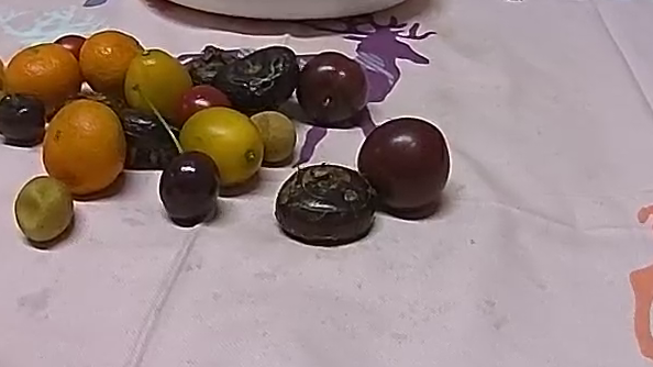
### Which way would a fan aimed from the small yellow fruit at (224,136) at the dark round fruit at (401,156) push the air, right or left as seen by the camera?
right

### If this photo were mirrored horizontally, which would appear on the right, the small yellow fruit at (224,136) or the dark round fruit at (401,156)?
the small yellow fruit

